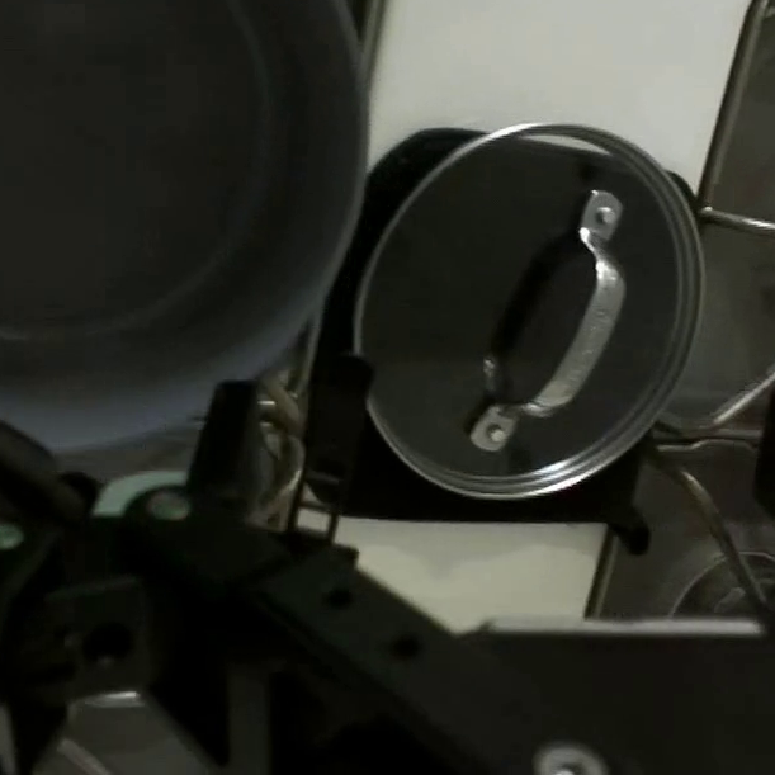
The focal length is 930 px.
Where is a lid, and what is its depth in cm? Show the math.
Position in the image: (528, 297)
Edges: (441, 484), (615, 137)
Apparent size = sqrt((615 - 441)^2 + (484 - 137)^2) = 388 px
Physical size: about 16.9 cm
Distance = focal length * physical size / apparent size = 930 * 16.9 / 388 = 40.5 cm
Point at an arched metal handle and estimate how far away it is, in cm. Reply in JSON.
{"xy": [495, 428], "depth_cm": 40.6}
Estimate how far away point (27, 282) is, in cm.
32.3
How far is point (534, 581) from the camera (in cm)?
46.5
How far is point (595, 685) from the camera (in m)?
0.087
